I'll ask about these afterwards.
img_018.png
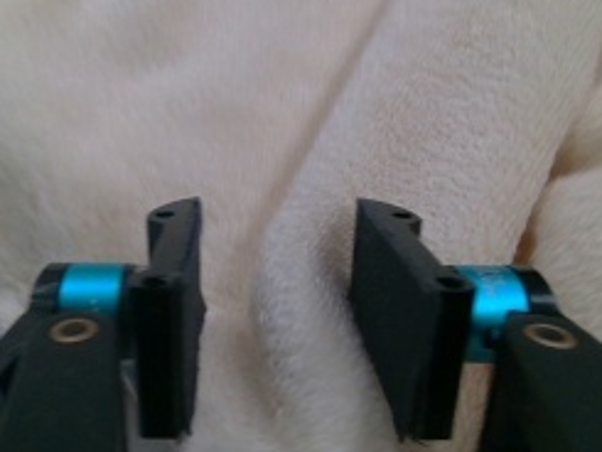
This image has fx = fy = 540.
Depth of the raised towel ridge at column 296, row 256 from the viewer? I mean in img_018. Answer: 10.9 centimeters
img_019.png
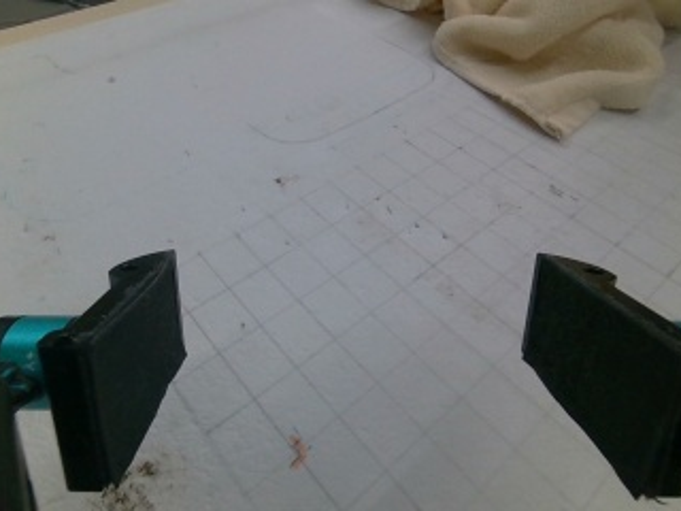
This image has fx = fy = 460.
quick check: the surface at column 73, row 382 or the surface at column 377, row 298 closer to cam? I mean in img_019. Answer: The surface at column 73, row 382
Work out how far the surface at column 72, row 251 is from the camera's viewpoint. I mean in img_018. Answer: 11.2 centimeters
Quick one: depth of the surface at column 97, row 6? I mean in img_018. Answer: 15.8 centimeters
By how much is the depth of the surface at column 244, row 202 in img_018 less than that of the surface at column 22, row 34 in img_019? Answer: 19.3 centimeters
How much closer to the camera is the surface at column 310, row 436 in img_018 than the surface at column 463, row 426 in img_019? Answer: 7.4 centimeters
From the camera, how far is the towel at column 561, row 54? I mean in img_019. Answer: 31.6 centimeters
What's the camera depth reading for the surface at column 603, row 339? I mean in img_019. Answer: 8.2 centimeters
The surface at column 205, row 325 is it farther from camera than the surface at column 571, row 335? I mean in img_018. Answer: Yep
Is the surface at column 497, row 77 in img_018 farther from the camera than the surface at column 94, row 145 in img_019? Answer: Nope
